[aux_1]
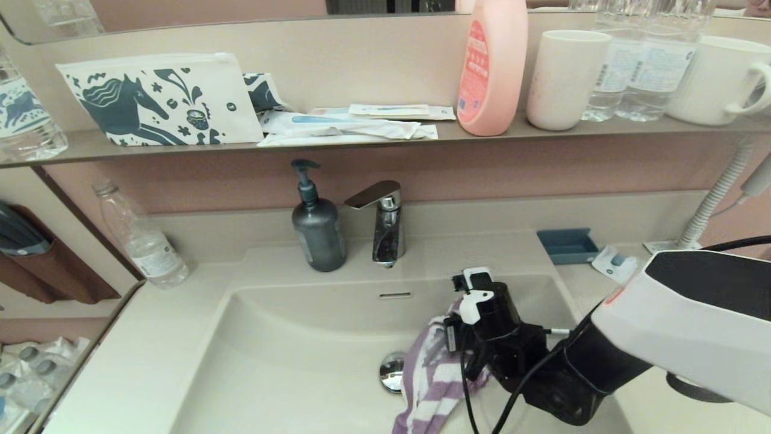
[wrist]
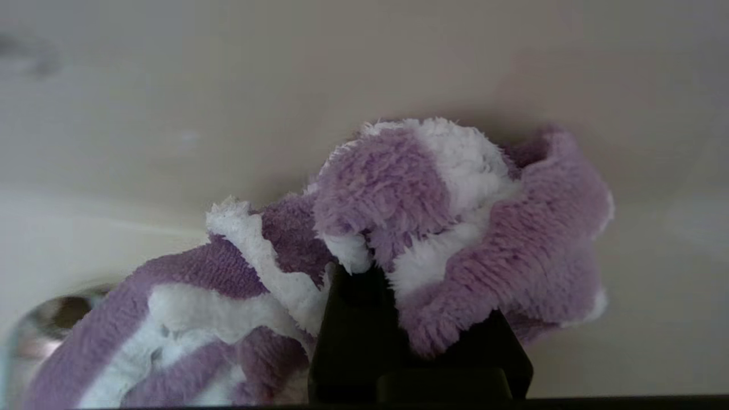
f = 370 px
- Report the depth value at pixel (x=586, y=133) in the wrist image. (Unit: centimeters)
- 11.1 cm
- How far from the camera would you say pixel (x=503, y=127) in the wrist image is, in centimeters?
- 11.4 cm
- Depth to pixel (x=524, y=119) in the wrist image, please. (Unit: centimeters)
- 11.1 cm
